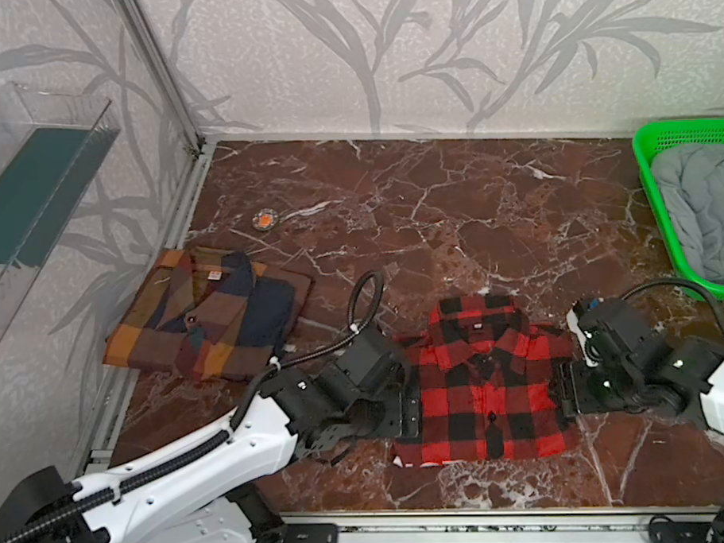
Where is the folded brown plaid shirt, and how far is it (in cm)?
(192, 280), 96.9 cm
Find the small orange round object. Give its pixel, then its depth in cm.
(263, 219), 110.2 cm
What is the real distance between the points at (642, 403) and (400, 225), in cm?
58.6
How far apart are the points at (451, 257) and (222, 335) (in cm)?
40.2
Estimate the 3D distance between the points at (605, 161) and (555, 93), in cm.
17.7
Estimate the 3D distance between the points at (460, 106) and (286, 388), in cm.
76.9
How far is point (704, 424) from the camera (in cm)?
59.1
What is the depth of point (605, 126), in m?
1.283
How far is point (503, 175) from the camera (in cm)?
119.3
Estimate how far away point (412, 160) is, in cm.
121.9
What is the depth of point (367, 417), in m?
0.697
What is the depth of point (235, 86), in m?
1.185
